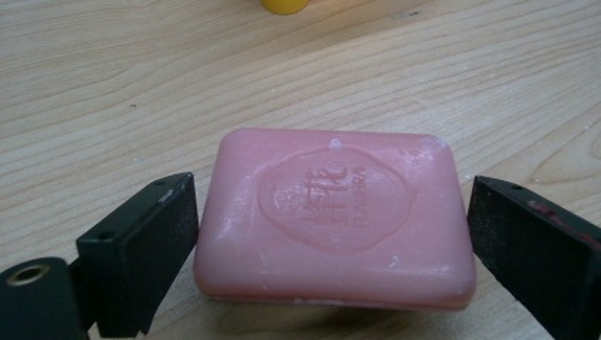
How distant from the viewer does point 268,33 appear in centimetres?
16.4

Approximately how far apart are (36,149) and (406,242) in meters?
0.152

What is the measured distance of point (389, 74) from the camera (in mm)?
150

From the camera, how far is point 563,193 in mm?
120

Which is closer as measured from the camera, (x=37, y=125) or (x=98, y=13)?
(x=37, y=125)

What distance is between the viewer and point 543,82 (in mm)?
147

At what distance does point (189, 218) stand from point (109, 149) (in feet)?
0.236

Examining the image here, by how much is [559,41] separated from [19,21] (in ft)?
0.961

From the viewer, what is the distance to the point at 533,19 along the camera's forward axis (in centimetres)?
16.9

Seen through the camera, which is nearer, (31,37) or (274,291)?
(274,291)

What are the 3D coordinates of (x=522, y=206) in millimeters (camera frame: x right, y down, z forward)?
(51, 8, 71)

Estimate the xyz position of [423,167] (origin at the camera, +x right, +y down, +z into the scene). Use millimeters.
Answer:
(34, -1, 85)

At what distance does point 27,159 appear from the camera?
0.421 ft

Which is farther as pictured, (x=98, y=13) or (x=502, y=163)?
(x=98, y=13)

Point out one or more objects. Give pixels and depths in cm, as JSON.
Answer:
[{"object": "pink soap bar", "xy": [333, 213], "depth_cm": 7.9}]

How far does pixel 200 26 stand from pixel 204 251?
0.138 meters

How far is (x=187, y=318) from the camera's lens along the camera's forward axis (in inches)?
3.93

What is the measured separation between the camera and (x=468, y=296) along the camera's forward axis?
72 millimetres
